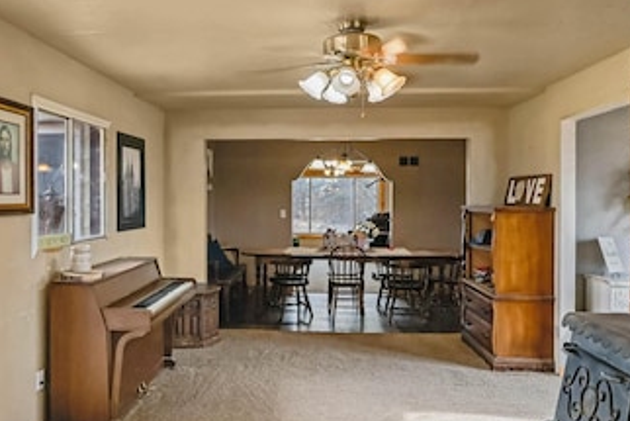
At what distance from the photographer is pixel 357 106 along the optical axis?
5.97 m

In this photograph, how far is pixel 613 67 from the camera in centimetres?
399

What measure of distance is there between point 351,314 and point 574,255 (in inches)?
124

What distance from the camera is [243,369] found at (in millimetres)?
4820

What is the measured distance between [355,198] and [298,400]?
6720mm

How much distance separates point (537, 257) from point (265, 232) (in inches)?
220

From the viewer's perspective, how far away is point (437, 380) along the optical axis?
4.64m

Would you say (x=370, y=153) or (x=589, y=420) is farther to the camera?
(x=370, y=153)

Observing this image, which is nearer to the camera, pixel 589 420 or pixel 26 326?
pixel 589 420

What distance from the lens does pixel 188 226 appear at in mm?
6216

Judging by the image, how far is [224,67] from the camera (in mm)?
4260

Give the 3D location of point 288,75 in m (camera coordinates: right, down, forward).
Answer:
(-0.21, -1.02, 4.52)

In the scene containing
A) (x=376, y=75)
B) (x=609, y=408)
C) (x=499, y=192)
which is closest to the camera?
(x=609, y=408)

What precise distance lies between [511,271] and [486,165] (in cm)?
147

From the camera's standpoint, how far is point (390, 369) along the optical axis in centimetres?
492

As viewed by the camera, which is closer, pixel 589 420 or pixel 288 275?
pixel 589 420

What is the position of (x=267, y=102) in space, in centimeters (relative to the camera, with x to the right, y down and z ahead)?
(-48, -105, 579)

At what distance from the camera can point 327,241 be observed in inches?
319

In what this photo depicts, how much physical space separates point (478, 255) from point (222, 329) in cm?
271

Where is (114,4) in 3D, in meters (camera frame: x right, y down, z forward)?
(-0.98, -0.99, 2.82)

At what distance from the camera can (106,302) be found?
142 inches

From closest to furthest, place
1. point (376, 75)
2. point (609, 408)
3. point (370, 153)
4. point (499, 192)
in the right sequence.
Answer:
point (609, 408) < point (376, 75) < point (499, 192) < point (370, 153)

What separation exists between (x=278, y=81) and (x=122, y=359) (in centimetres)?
243
